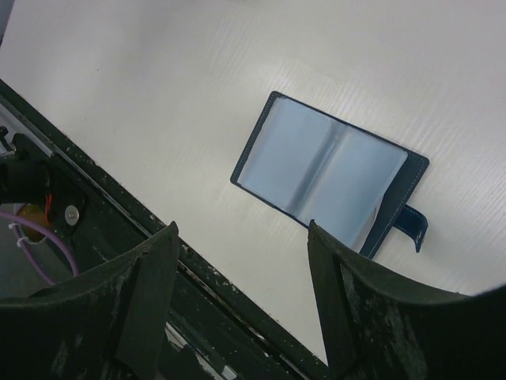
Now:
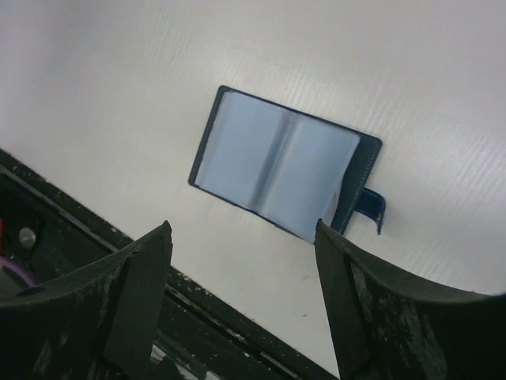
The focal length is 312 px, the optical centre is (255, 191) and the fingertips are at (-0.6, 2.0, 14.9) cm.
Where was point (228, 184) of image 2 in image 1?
[269, 186]
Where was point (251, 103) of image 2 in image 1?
[301, 110]
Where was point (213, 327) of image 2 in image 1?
[236, 323]
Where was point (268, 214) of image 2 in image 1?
[305, 220]
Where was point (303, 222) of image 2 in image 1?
[342, 232]
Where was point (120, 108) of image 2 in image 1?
[174, 103]
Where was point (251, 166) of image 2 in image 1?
[294, 171]
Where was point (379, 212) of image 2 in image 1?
[420, 230]
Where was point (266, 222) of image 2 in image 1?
[302, 227]
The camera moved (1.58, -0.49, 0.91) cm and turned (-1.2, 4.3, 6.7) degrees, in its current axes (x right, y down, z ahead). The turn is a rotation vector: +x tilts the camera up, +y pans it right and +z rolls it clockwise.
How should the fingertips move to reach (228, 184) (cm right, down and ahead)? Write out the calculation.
In image 1: (269, 186)
Lens distortion: small
Corrected for the turn = (269, 186) rotated by (1.2, -4.3, -6.7) degrees = (245, 179)
Shift in x = 245 - 228 = 17 px
Pixels from centre = 245 - 255 = -10 px
Depth = (focal length * move right - pixels from centre * move ahead) / shift = (312 * 1.58 - (-10) * 0.91) / 17 = (492.96 - (-9.1)) / 17 = 502.06 / 17 = 29.5 cm
Right of the camera = (x - centre x) * depth / focal length = (228 - 255) * 29.5 / 312 = -2.6 cm
Down from the camera = (y - centre y) * depth / focal length = (184 - 191) * 29.5 / 312 = -0.7 cm
Offset = (right, down, depth) - fingertips = (-2.6, -0.7, 29.5) - (-0.6, 2.0, 14.9) = (-2.0, -2.7, 14.6) cm
Between the fingers? no
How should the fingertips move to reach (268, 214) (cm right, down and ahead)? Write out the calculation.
In image 1: (305, 220)
Lens distortion: small
Corrected for the turn = (305, 220) rotated by (1.2, -4.3, -6.7) degrees = (284, 209)
Shift in x = 284 - 268 = 16 px
Pixels from centre = 284 - 255 = 29 px
Depth = (focal length * move right - pixels from centre * move ahead) / shift = (312 * 1.58 - 29 * 0.91) / 16 = (492.96 - 26.39) / 16 = 466.57 / 16 = 29.2 cm
Right of the camera = (x - centre x) * depth / focal length = (268 - 255) * 29.2 / 312 = 1.2 cm
Down from the camera = (y - centre y) * depth / focal length = (214 - 191) * 29.2 / 312 = 2.2 cm
Offset = (right, down, depth) - fingertips = (1.2, 2.2, 29.2) - (-0.6, 2.0, 14.9) = (1.8, 0.2, 14.3) cm
Between the fingers? no
